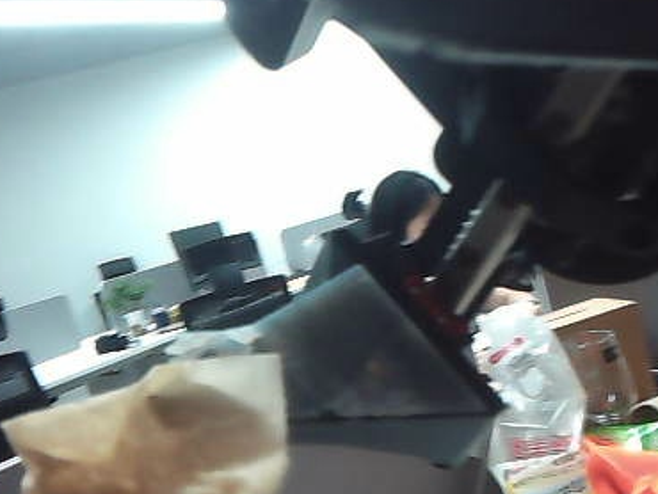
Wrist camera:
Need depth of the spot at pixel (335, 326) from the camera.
174 millimeters.
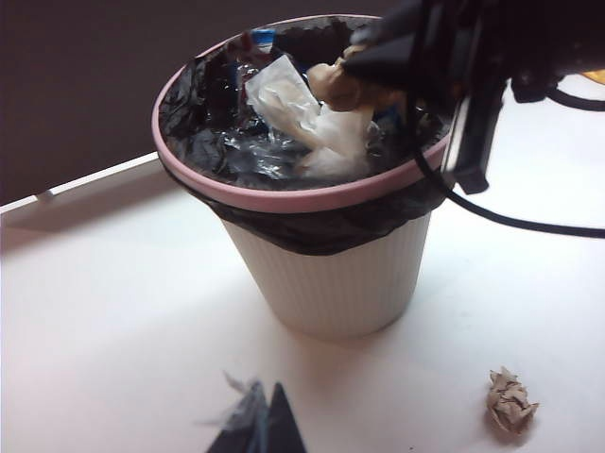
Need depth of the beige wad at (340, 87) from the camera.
271 millimeters.
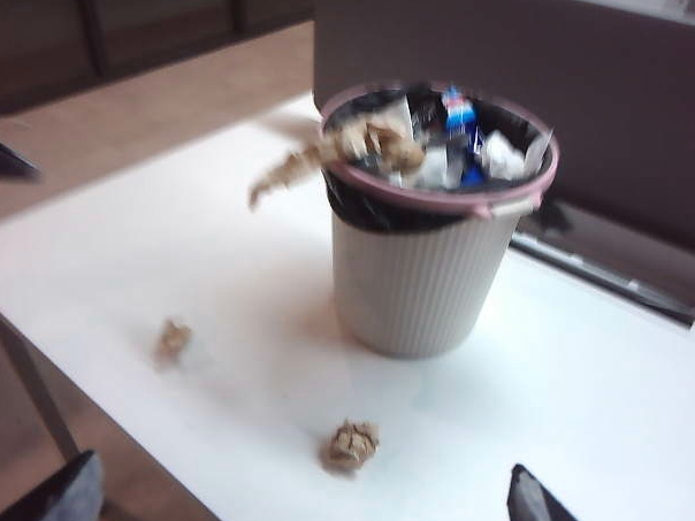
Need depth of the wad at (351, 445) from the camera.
525 millimeters.
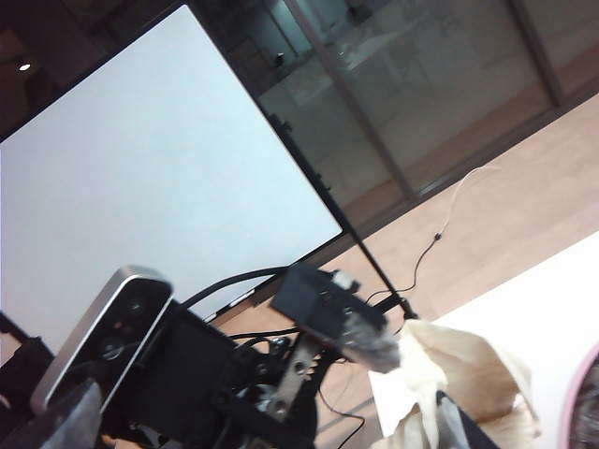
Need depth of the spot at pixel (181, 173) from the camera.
1263 millimeters.
